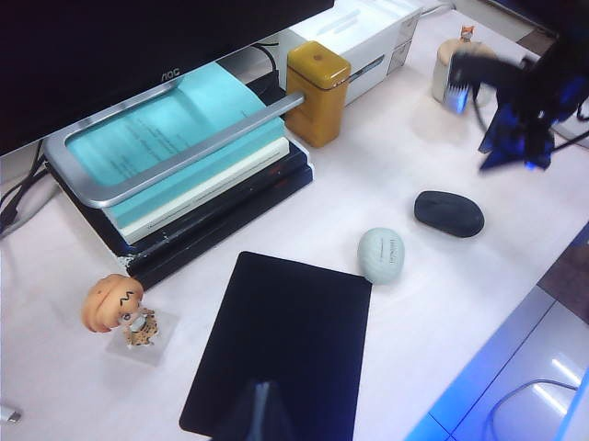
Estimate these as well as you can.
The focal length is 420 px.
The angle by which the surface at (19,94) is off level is 88°.
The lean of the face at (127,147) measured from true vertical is 90°.
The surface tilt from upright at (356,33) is 89°.
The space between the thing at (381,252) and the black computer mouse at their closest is 7.3 cm.
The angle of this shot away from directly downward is 35°.
